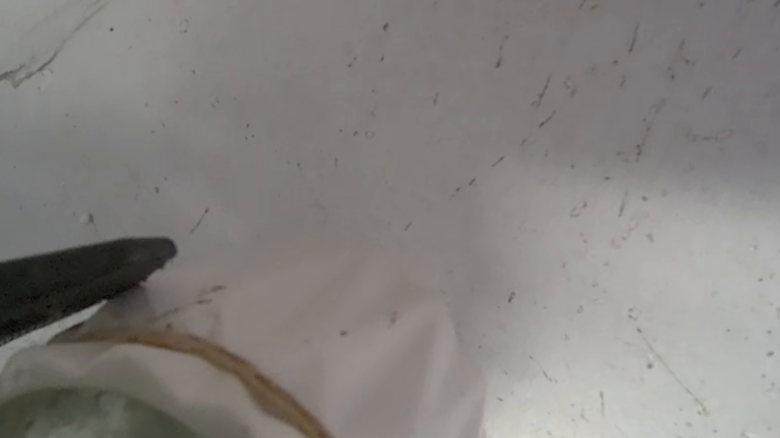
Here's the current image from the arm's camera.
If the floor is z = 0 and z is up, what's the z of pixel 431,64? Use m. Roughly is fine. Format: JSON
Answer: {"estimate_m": 0.00}
